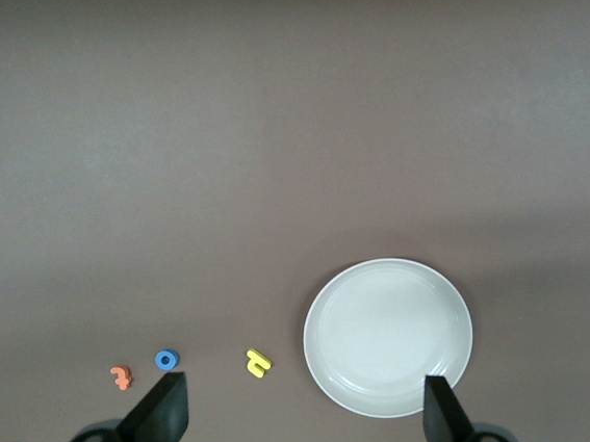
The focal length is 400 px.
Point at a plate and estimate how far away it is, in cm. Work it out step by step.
Position in the image: (389, 323)
Edge pixels: (320, 387), (453, 286)
Apparent size = sqrt((453 - 320)^2 + (387 - 286)^2) = 167 px
Real size ≈ 19.8 cm
Distance from the camera = focal length * real size / apparent size = 400 * 19.8 / 167 = 47.4 cm
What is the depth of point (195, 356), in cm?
49.8
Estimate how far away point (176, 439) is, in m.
0.140
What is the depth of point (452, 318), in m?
0.480
